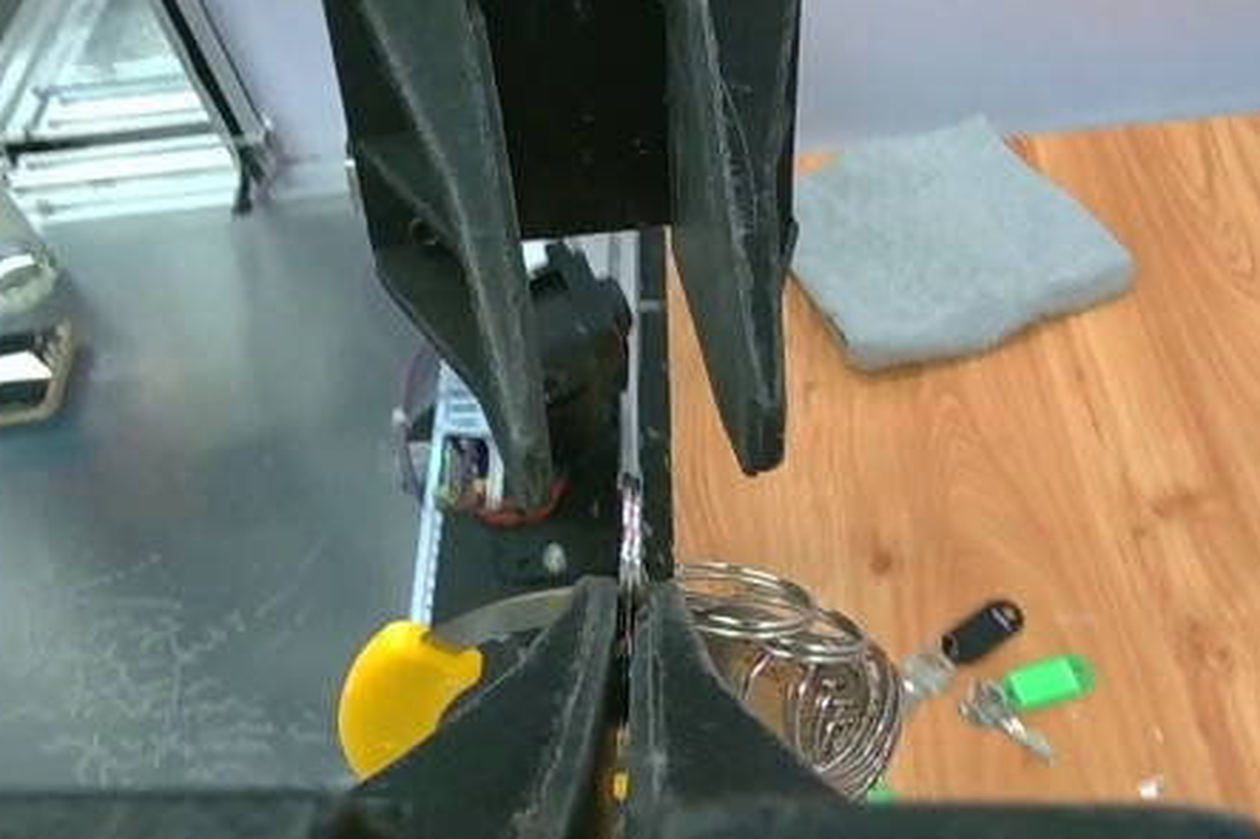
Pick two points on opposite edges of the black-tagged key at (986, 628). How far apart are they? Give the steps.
Actual size: about 4.7 cm
Edge pixels: (947, 658), (1016, 607)
Apparent size = sqrt((1016 - 947)^2 + (658 - 607)^2) = 86 px
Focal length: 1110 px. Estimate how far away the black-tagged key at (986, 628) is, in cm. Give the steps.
Depth = focal length * actual size / apparent size = 1110 * 4.7 / 86 = 60.7 cm
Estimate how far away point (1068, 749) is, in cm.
54.1
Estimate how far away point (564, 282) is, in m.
0.56
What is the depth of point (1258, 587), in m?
0.58
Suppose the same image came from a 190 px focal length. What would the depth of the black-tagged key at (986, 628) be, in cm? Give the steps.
Depth = focal length * actual size / apparent size = 190 * 4.7 / 86 = 10.4 cm
